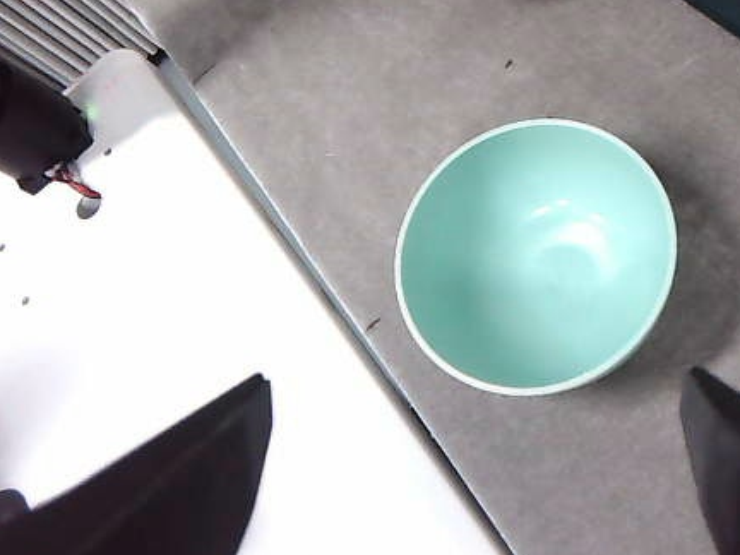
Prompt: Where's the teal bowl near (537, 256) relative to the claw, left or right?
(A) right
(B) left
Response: A

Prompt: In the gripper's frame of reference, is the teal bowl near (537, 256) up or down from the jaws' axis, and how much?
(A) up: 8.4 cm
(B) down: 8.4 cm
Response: B

